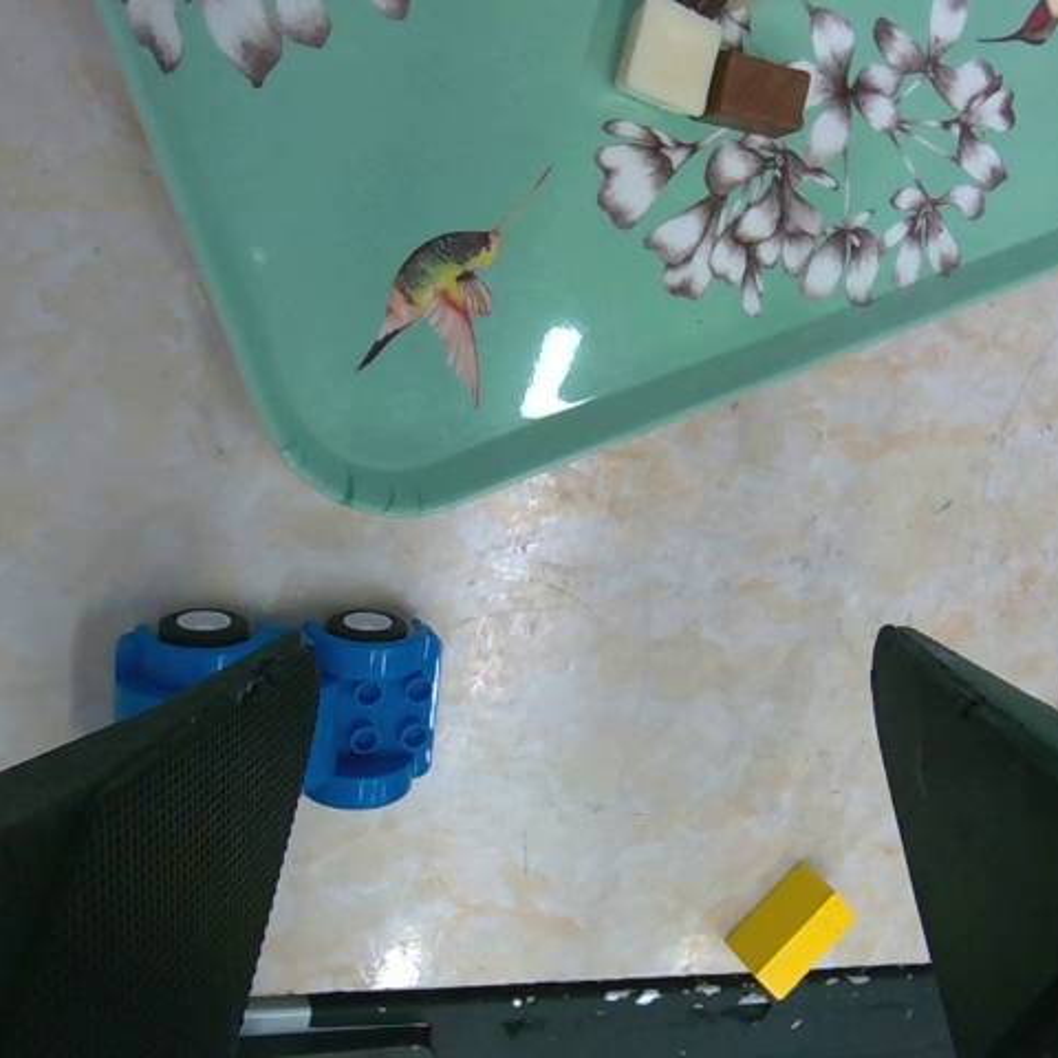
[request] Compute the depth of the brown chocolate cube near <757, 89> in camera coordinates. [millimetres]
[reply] Approx. 298 mm
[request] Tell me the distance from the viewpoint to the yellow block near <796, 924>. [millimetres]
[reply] Approx. 413 mm
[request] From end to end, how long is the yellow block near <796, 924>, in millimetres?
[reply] Approx. 49 mm
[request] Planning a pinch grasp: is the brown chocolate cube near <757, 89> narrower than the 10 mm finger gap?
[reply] No
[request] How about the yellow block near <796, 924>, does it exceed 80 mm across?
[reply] No
